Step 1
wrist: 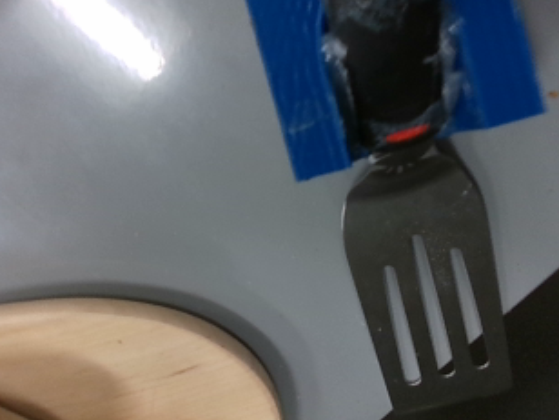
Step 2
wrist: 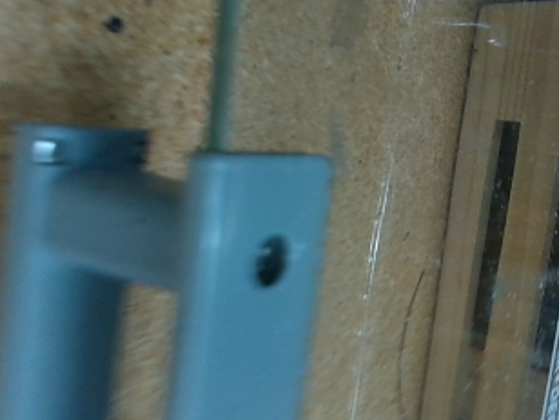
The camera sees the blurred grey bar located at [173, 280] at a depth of 69 mm.
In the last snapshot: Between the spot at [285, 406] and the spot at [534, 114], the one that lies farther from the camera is the spot at [534, 114].
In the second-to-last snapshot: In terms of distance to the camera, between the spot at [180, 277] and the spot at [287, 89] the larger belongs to the spot at [180, 277].
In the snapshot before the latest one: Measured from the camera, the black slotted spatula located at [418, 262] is 169 mm away.
